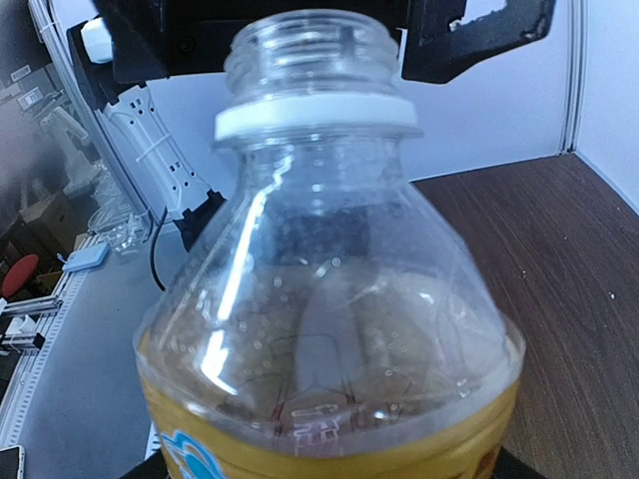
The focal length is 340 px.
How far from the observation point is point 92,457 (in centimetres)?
33.6

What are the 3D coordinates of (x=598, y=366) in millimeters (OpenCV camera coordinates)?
(326, 154, 290)

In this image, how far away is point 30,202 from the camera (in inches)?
89.29

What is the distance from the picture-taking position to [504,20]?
0.063 m

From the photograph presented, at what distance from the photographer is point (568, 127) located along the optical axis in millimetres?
605

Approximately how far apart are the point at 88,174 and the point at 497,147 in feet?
4.463

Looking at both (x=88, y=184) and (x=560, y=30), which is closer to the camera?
(x=560, y=30)

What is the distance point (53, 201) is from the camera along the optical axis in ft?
7.121

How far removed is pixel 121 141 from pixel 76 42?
1.156ft

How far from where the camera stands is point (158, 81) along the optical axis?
0.557 metres

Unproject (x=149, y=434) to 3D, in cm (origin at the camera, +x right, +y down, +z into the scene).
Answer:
(-23.5, 26.5, 36.0)

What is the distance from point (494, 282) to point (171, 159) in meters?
0.473

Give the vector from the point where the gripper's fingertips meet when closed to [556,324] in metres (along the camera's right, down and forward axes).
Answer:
(0.293, 0.056, 0.258)

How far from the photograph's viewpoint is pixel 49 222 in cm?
205.3

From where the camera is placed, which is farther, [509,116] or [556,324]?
[509,116]

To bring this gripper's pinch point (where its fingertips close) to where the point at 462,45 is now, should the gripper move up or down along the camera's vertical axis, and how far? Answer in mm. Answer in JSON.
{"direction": "up", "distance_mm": 110}

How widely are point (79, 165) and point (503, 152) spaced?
1405mm

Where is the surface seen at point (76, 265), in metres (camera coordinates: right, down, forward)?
(-0.622, 0.072, 0.691)

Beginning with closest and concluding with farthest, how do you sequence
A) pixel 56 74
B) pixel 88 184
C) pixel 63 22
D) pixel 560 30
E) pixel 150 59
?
pixel 150 59 < pixel 63 22 < pixel 560 30 < pixel 56 74 < pixel 88 184

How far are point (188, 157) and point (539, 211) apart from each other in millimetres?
694

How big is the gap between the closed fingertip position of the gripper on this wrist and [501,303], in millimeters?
386

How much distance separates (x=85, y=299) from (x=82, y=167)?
745 millimetres

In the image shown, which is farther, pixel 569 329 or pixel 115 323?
pixel 115 323

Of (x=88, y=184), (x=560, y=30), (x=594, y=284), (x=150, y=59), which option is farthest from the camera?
(x=88, y=184)

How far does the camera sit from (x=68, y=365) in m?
0.475

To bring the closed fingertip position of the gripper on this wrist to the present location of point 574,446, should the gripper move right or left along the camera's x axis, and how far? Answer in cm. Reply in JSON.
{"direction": "right", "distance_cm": 26.1}

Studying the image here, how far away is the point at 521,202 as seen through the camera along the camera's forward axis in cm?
52.7
